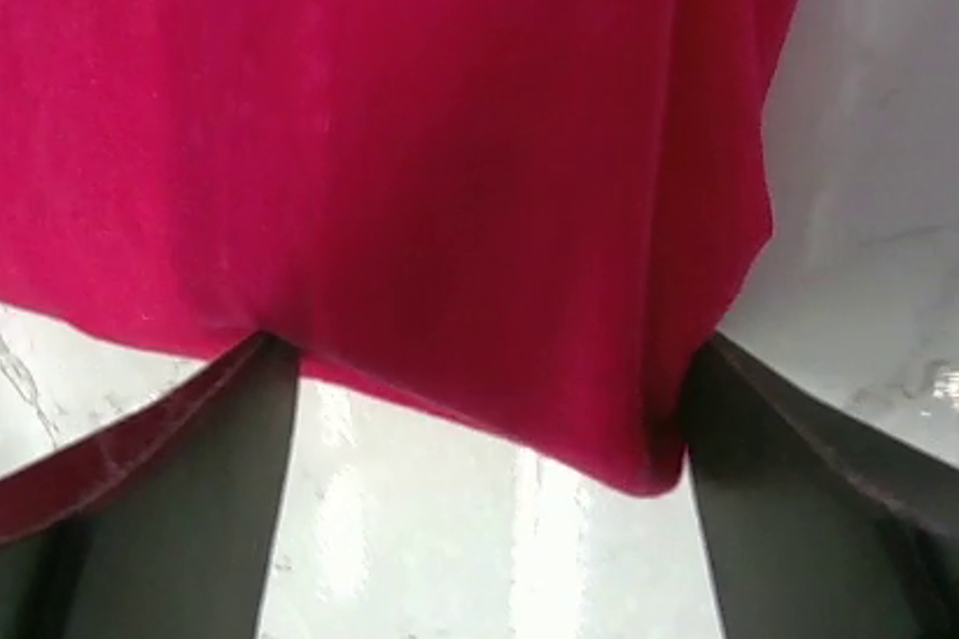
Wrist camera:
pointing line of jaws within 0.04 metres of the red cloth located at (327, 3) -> no
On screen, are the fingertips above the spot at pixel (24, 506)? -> yes
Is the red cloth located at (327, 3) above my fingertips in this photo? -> yes
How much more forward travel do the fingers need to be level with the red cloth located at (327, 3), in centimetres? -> 2.6 centimetres
